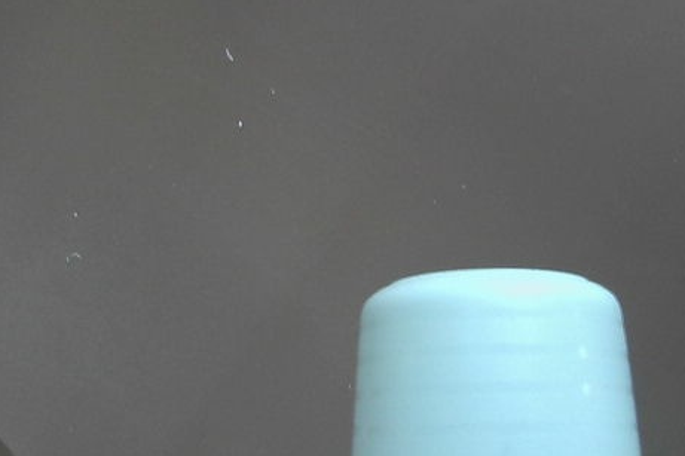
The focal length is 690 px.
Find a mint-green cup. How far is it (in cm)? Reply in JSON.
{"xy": [497, 422], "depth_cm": 11.2}
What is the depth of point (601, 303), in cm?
13.1
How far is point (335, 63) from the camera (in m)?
0.364
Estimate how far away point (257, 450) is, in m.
0.396
